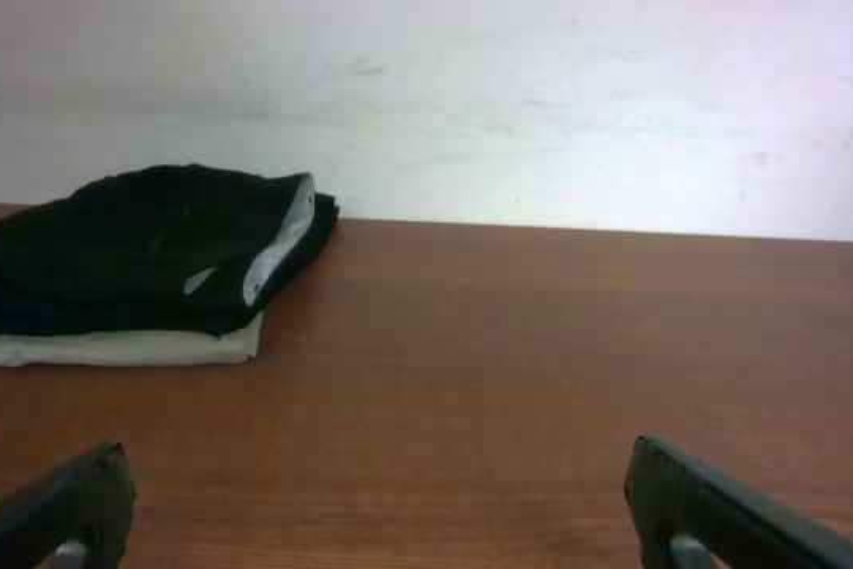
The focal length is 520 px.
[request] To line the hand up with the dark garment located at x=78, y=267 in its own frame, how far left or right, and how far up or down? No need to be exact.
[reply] Aligning the claw with the dark garment located at x=78, y=267 in the gripper's frame takes 0.23 m to the left and 0.08 m down.
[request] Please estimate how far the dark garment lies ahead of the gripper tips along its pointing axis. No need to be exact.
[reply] Moving straight along its axis, the tool tip reaches the level of the dark garment after 0.27 m.
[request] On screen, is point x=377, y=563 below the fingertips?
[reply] Yes.
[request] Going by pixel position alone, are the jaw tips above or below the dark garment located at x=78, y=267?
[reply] In the image, the jaw tips are below the dark garment located at x=78, y=267.
